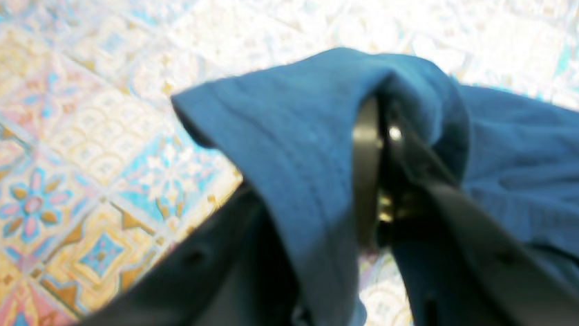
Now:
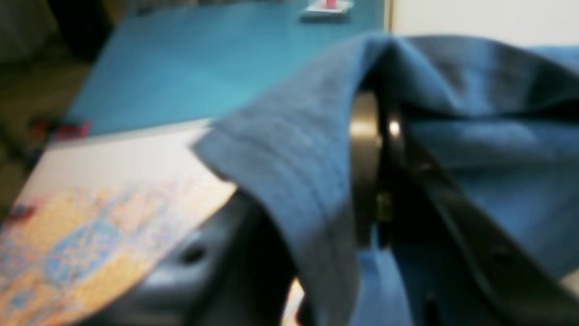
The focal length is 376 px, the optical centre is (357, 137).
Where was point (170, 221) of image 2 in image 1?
[60, 3]
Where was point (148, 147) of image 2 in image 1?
out of view
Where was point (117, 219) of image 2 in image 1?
out of view
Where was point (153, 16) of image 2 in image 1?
out of view
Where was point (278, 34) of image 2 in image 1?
out of view
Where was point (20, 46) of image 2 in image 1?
out of view
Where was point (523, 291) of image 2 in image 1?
on the gripper
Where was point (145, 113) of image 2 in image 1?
out of view
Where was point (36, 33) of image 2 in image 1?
out of view
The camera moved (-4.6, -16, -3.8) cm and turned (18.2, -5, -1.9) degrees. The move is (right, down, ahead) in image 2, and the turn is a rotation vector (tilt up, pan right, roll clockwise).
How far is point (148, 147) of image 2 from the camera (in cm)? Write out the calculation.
Same point in image 1: out of view, so can't triangulate
Depth ≈ 75.2 cm
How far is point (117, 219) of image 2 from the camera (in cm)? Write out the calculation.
Same point in image 1: out of view, so can't triangulate
Depth ≈ 62.0 cm
